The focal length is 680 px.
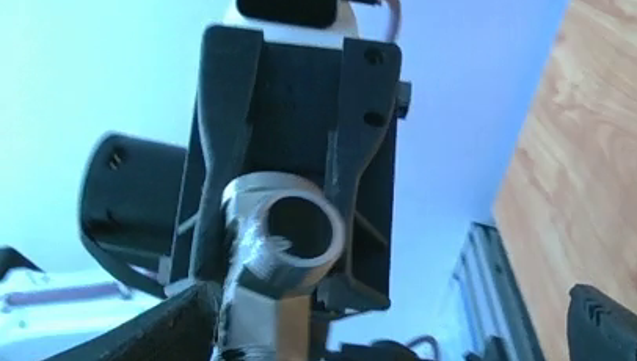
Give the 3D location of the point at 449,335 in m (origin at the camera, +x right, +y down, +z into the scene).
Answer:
(0.158, 0.185, 0.786)

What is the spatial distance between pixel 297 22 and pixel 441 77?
1.532ft

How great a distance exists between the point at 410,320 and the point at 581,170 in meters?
0.402

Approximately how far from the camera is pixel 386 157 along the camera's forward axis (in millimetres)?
252

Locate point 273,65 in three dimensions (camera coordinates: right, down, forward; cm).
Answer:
(-1.5, -4.2, 25.8)

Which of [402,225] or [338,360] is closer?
[338,360]

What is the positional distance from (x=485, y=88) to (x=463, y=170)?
0.326 ft

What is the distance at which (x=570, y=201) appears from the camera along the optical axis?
52.4cm

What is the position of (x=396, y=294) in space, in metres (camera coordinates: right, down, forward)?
(0.101, 0.144, 0.846)

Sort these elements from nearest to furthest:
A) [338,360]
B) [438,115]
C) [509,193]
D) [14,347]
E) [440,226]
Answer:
[14,347] → [338,360] → [509,193] → [438,115] → [440,226]

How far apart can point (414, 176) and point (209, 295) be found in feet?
2.136

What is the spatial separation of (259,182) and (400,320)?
72.8 centimetres

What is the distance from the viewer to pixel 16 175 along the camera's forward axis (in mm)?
819

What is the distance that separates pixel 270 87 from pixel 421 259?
604mm

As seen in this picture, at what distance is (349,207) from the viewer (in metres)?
0.180

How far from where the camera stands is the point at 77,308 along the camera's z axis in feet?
1.428

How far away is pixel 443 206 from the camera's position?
0.790 metres

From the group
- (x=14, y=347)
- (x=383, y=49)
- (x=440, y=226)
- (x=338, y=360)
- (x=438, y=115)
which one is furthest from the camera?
(x=440, y=226)

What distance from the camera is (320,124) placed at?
25.2cm

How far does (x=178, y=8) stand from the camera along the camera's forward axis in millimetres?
729

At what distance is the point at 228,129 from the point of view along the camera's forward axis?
21.8 centimetres

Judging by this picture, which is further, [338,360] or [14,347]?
[338,360]

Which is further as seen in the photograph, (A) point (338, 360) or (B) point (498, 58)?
(B) point (498, 58)
